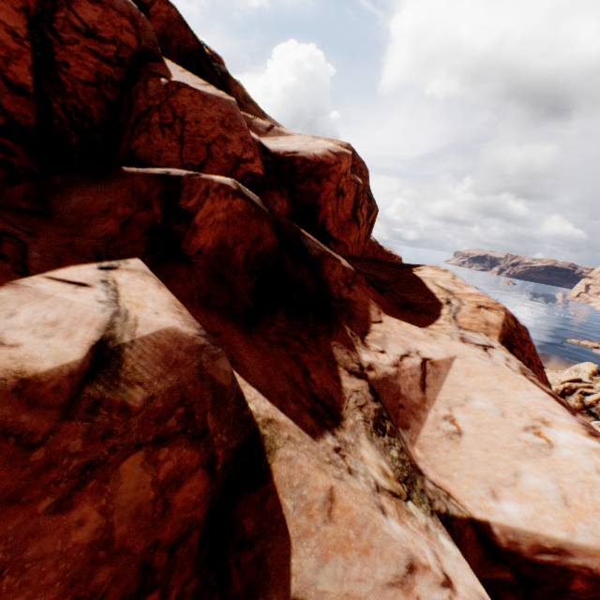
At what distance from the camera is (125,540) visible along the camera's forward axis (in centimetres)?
331

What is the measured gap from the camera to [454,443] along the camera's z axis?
25.8 feet

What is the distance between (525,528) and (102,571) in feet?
25.6

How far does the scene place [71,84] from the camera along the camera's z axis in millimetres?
10195

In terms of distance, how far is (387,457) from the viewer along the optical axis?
6.44 meters

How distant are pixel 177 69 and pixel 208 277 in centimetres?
1032

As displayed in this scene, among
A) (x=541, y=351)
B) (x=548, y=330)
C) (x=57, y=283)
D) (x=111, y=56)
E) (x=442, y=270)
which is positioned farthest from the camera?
(x=548, y=330)

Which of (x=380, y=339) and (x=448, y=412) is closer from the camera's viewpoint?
(x=448, y=412)

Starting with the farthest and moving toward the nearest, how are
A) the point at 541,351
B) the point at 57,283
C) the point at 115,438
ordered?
the point at 541,351 → the point at 57,283 → the point at 115,438

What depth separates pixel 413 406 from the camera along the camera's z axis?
8.52 m

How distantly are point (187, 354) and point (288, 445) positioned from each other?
2291 millimetres

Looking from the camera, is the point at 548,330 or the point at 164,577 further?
the point at 548,330

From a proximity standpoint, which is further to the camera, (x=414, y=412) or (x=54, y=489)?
(x=414, y=412)

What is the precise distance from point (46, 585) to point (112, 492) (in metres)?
0.82

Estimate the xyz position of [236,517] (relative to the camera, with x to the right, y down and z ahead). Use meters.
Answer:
(-0.91, 3.14, 4.32)

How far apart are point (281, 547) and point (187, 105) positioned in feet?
42.9

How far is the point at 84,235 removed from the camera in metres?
6.62

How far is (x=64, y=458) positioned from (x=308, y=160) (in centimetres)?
1408

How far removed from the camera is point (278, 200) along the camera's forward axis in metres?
13.3

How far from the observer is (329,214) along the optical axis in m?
16.2

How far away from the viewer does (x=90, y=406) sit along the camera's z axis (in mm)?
3424

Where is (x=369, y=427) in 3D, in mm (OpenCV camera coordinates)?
(1609, 2926, 6910)

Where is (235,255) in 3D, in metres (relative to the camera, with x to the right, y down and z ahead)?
(-1.87, -1.30, 8.74)
